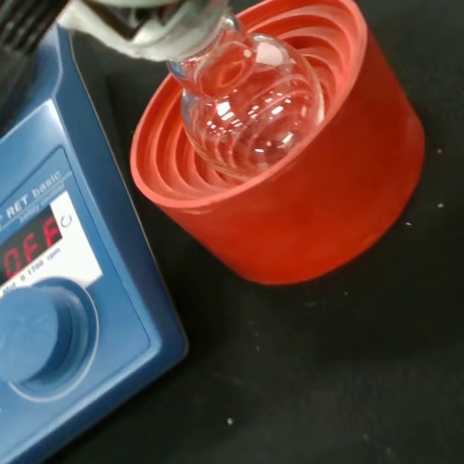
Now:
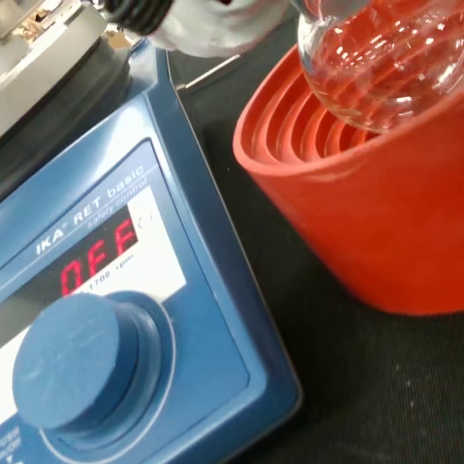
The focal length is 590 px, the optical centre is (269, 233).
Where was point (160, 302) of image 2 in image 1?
[84, 288]
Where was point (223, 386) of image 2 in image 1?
[133, 347]
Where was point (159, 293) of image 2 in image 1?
[82, 278]
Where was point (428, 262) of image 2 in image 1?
[267, 257]
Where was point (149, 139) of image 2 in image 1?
[62, 146]
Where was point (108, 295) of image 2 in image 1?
[44, 280]
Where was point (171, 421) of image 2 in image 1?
[100, 370]
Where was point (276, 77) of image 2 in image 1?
[163, 94]
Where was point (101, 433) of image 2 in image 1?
[51, 380]
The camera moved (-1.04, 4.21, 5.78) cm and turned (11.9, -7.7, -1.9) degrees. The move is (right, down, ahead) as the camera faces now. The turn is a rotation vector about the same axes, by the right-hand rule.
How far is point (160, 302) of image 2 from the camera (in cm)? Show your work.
Match in image 1: (84, 288)
Lens distortion: small
Corrected for the turn = (84, 288) rotated by (-11.9, 7.7, 1.9) degrees = (159, 407)
Parallax in y = 407 - 302 = 105 px
Pixels from centre = 407 - 233 = 174 px
Depth = (focal length × move down - pixels from centre × move ahead) / parallax = (590 × 4.21 - 174 × 5.78) / 105 = (2483.9 - 1005.72) / 105 = 1478.18 / 105 = 14.1 cm
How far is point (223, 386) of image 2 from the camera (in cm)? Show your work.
Match in image 1: (133, 347)
Lens distortion: small
Corrected for the turn = (133, 347) rotated by (-11.9, 7.7, 1.9) degrees = (203, 474)
Parallax in y = 474 - 386 = 88 px
Pixels from centre = 474 - 233 = 241 px
Depth = (focal length × move down - pixels from centre × move ahead) / parallax = (590 × 4.21 - 241 × 5.78) / 88 = (2483.9 - 1392.98) / 88 = 1090.92 / 88 = 12.4 cm
